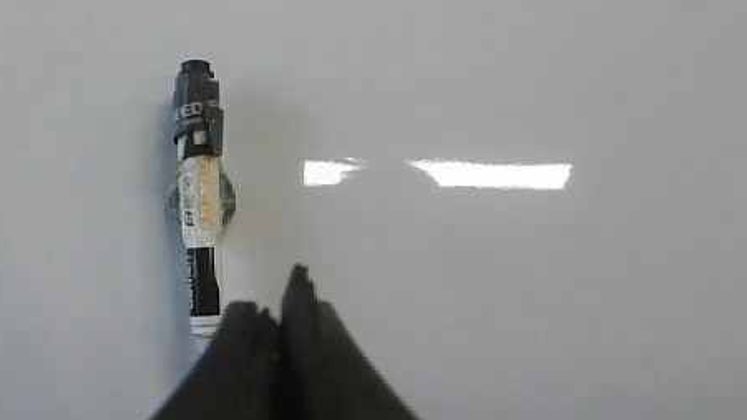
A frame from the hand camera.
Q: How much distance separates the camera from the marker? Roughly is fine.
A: Looks like 34 centimetres.
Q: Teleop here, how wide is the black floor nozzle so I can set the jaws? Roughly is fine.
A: I can't see the black floor nozzle here.
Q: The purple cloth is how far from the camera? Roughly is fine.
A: This image doesn't seem to have a purple cloth in it.
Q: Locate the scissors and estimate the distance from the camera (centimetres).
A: I can't find the scissors in this picture.
